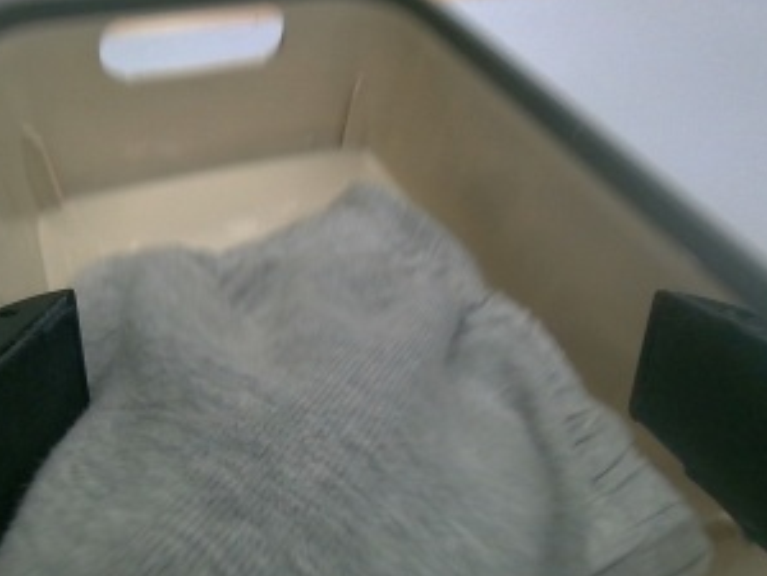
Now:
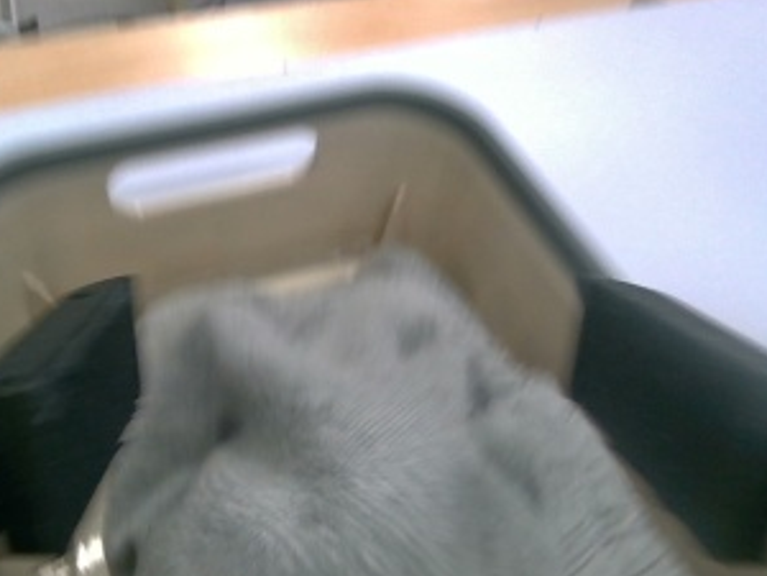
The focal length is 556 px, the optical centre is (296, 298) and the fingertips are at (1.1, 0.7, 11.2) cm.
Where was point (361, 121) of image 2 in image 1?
[323, 1]
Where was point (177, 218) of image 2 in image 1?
[160, 89]
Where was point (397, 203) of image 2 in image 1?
[359, 90]
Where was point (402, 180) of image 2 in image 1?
[364, 65]
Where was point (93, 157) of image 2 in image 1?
[85, 13]
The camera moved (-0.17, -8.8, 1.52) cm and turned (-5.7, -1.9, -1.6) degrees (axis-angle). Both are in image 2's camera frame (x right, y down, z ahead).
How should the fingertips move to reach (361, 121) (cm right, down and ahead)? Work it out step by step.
In image 1: (323, 1)
Lens distortion: small
With the camera's turn undone = (323, 1) rotated by (5.7, 1.9, 1.6) degrees = (353, -74)
Disparity in y = -74 - 121 = -195 px
Pixels from centre = -74 - 298 = -372 px
Depth = (focal length · move down - pixels from centre · move ahead) / disparity = (556 · (-8.8) - (-372) · 1.52) / (-195) = (-4892.8 - (-565.44)) / (-195) = -4327.36 / (-195) = 22.2 cm
Right of the camera = (x - centre x) · depth / focal length = (361 - 296) · 22.2 / 556 = 2.6 cm
Down from the camera = (y - centre y) · depth / focal length = (121 - 298) · 22.2 / 556 = -7.1 cm
From the fingertips = (right, down, depth) - fingertips = (2.6, -7.1, 22.2) - (1.1, 0.7, 11.2) = (1.5, -7.8, 11.0) cm
Is that point where the fingertips would close? no
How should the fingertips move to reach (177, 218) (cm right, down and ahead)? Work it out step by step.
In image 1: (160, 89)
Lens distortion: small
With the camera's turn undone = (160, 89) rotated by (5.7, 1.9, 1.6) degrees = (181, 21)
Disparity in y = 21 - 218 = -197 px
Pixels from centre = 21 - 298 = -277 px
Depth = (focal length · move down - pixels from centre · move ahead) / disparity = (556 · (-8.8) - (-277) · 1.52) / (-197) = (-4892.8 - (-421.04)) / (-197) = -4471.76 / (-197) = 22.7 cm
Right of the camera = (x - centre x) · depth / focal length = (177 - 296) · 22.7 / 556 = -4.9 cm
Down from the camera = (y - centre y) · depth / focal length = (218 - 298) · 22.7 / 556 = -3.3 cm
From the fingertips = (right, down, depth) - fingertips = (-4.9, -3.3, 22.7) - (1.1, 0.7, 11.2) = (-6.0, -4.0, 11.5) cm
Is that point where the fingertips would close? no
